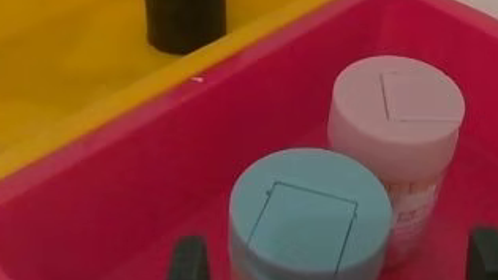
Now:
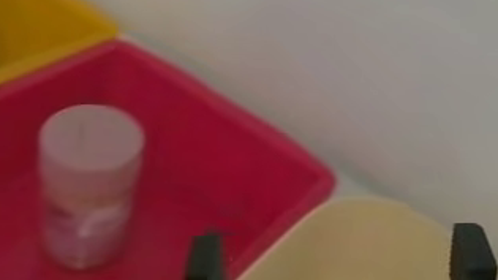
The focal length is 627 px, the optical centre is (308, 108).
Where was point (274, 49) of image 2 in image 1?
out of view
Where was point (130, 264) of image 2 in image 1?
[433, 264]
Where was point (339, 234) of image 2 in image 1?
out of view
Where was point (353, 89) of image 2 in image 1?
out of view
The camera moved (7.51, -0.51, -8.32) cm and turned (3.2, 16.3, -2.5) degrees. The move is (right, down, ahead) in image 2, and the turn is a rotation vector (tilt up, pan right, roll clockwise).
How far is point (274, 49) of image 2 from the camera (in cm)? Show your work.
Same point in image 1: out of view, so can't triangulate
Depth by eye ~ 47.3 cm
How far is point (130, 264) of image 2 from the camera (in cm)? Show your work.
Same point in image 1: (433, 264)
Lens distortion: small
With the camera's turn undone = (433, 264) rotated by (-3.2, -16.3, 2.5) degrees = (246, 301)
Disparity in x = 246 - 130 = 116 px
Pixels from centre = 246 - 308 = -62 px
Depth = (focal length * move right - pixels from centre * move ahead) / disparity = (627 * 7.51 - (-62) * (-8.32)) / 116 = (4708.77 - 515.84) / 116 = 4192.93 / 116 = 36.1 cm
